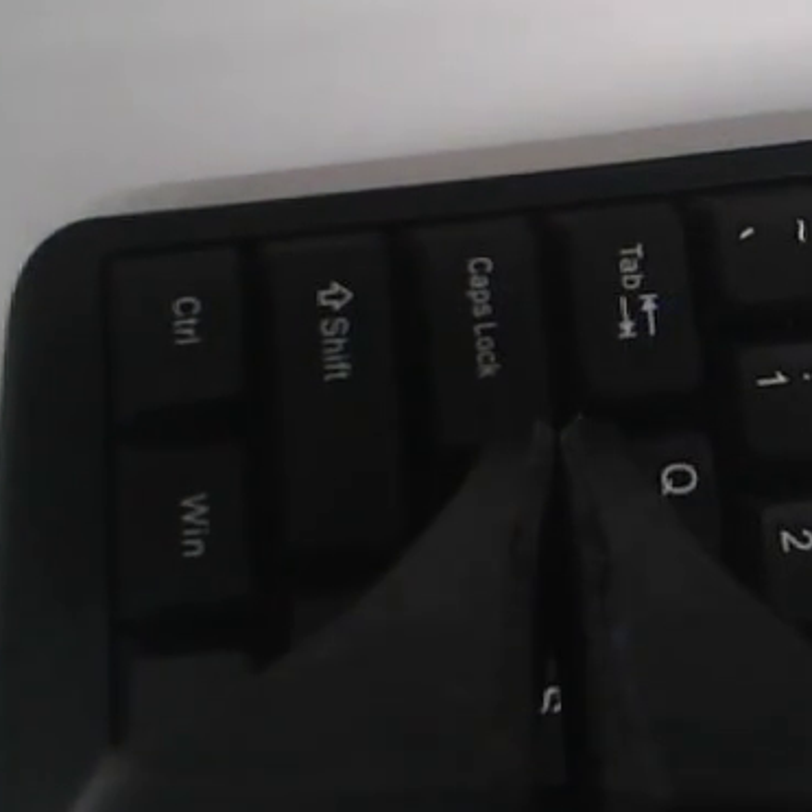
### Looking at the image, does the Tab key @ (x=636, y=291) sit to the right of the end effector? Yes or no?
yes

